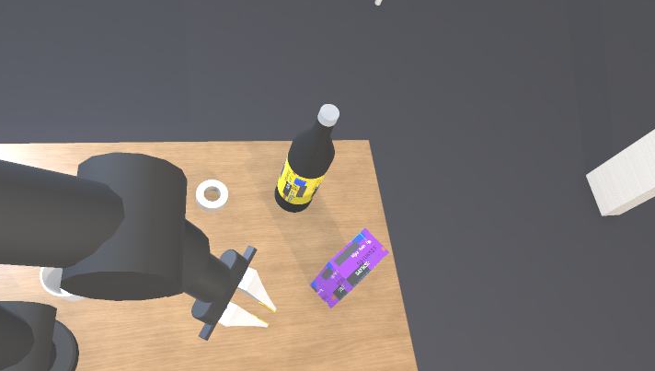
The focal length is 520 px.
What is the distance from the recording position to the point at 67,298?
0.82 m

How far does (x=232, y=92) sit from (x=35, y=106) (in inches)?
27.52

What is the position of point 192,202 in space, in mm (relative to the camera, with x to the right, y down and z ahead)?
(-256, 31, 990)

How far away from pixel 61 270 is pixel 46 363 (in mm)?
192

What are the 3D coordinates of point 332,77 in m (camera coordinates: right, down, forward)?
(0.022, -0.463, 2.241)

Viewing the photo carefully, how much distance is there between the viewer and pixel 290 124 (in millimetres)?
2084

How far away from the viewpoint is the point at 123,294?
0.46 m

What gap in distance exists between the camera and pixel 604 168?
2244 mm

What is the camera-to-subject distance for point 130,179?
431 millimetres

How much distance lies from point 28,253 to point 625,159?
229.2 centimetres

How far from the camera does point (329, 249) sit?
1015 millimetres

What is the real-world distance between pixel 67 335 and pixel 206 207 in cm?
30.8

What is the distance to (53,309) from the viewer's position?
728 mm

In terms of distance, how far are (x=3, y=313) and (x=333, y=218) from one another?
0.59 meters

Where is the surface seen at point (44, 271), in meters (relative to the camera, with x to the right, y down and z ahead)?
(-0.436, 0.132, 0.806)

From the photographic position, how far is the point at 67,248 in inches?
15.13

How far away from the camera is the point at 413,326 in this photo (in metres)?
1.84

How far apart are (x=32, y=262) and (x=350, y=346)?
2.174 feet
